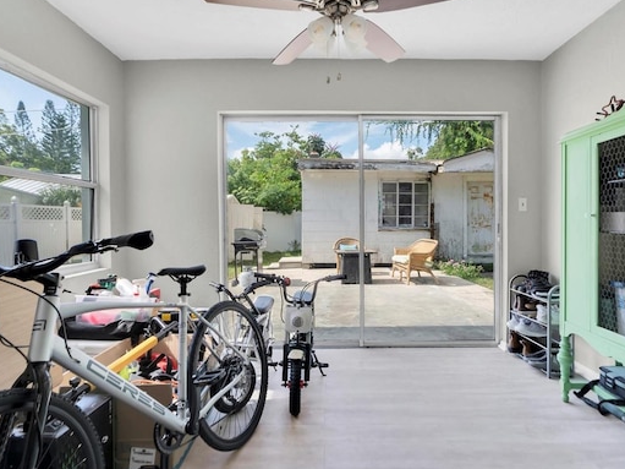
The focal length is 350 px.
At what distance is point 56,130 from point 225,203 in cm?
133

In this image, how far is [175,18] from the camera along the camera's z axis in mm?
2505

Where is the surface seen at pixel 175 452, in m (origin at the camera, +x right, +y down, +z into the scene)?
(-0.65, 1.05, 1.76)

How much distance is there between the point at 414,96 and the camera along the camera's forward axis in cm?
305

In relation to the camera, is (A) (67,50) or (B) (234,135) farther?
(B) (234,135)

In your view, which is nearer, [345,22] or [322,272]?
[345,22]

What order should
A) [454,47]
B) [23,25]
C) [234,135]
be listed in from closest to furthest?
[23,25]
[454,47]
[234,135]

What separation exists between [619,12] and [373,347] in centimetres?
312

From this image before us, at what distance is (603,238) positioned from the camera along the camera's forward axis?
1.93 meters

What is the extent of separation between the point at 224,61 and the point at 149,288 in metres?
2.05

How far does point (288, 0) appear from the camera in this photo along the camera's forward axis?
1.61 metres

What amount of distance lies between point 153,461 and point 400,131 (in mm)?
2989

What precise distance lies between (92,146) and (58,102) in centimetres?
44

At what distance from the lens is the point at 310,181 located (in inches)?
131

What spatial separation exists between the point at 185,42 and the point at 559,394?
3.81 m

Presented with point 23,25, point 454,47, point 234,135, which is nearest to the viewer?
point 23,25

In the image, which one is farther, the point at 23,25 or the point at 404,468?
the point at 23,25

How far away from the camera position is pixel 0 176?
7.21 ft

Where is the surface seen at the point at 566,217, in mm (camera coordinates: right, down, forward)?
(1674, -113, 2168)

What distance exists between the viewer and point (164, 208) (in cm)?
323

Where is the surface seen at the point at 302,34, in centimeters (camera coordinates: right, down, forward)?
(-5, -108, 186)

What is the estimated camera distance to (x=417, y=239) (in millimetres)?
3400

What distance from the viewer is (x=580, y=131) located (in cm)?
201
